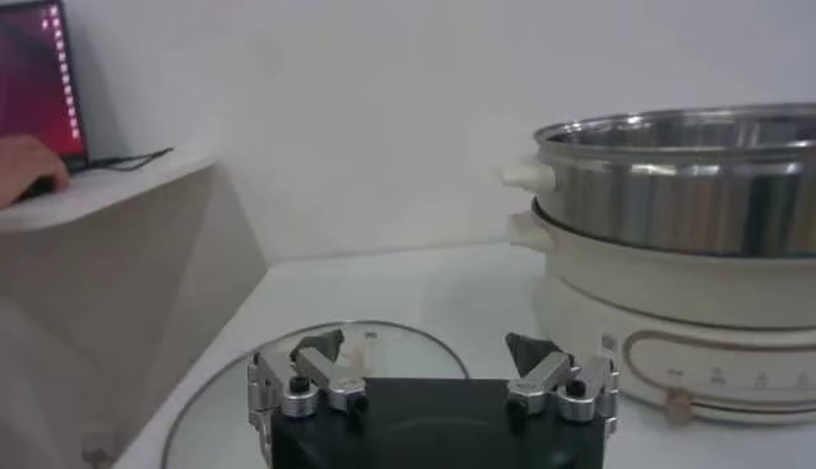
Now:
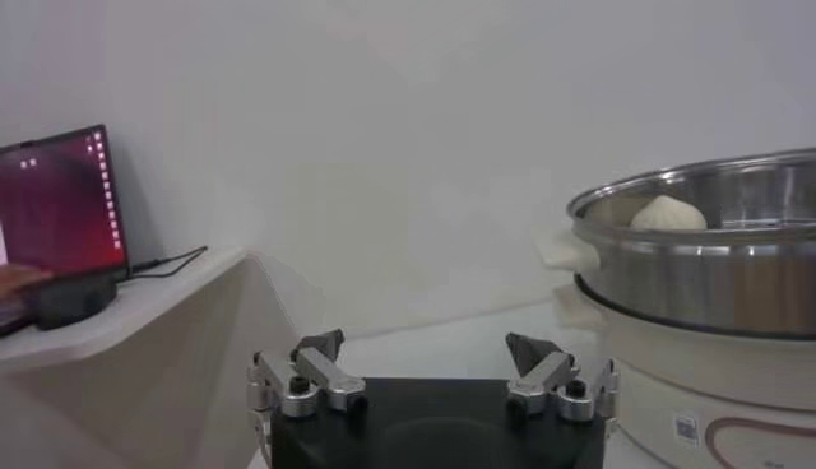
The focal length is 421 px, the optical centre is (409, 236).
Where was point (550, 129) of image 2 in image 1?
[534, 66]
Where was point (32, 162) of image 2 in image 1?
out of view
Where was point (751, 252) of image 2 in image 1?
[695, 172]
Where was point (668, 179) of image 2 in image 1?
[635, 123]
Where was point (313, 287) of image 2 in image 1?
[279, 202]
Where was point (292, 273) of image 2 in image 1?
[260, 185]
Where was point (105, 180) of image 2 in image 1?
[62, 62]
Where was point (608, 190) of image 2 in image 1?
[577, 127]
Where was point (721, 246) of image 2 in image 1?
[669, 165]
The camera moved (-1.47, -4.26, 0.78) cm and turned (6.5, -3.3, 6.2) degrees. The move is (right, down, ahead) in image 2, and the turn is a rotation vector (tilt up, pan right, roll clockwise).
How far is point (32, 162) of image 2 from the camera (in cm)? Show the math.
Same point in image 1: out of view, so can't triangulate
Estimated depth ≈ 66.8 cm
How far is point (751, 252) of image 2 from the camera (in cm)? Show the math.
Same point in image 1: (695, 172)
Lens distortion: small
Without the rotation = (695, 172) rotated by (-6.5, 3.3, -6.2) degrees = (721, 186)
Parallax in y = 186 - 252 = -66 px
Pixels from centre = 186 - 236 = -50 px
Depth = (focal length · move down - pixels from centre · move ahead) / parallax = (421 · (-4.26) - (-50) · 0.78) / (-66) = (-1793.46 - (-39)) / (-66) = -1754.46 / (-66) = 26.6 cm
